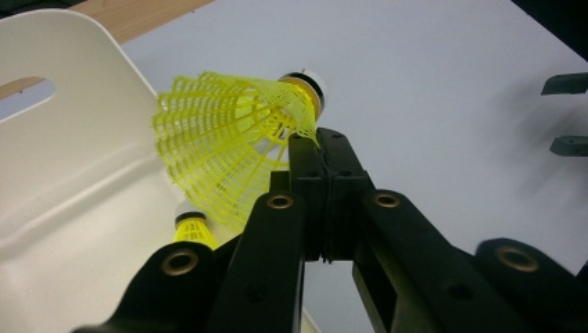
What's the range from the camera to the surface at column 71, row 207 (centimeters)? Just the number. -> 26.7
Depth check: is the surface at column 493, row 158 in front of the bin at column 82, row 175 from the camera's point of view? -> no
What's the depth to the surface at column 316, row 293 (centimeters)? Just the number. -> 27.3
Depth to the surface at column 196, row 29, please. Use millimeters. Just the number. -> 357
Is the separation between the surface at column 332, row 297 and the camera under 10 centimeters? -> no
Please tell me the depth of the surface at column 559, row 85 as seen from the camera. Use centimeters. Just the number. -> 33.0
